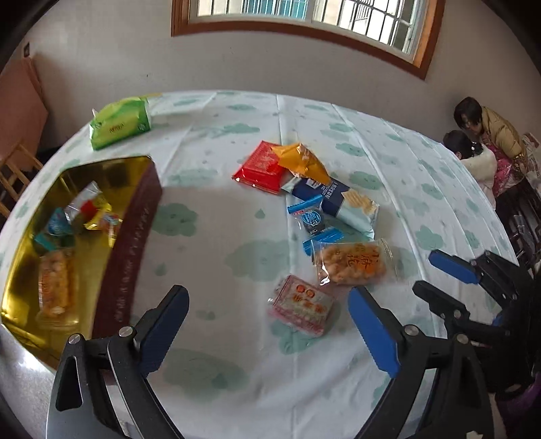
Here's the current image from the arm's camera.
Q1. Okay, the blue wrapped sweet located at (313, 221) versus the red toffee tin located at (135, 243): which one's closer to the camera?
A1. the red toffee tin

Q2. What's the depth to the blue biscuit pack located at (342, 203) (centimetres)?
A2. 23.5 centimetres

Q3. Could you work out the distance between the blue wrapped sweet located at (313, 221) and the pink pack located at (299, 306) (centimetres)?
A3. 9.1 centimetres

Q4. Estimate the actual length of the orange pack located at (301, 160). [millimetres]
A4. 83 millimetres

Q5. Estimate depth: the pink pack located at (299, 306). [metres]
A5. 0.151 metres

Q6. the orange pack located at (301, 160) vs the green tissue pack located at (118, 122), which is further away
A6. the green tissue pack

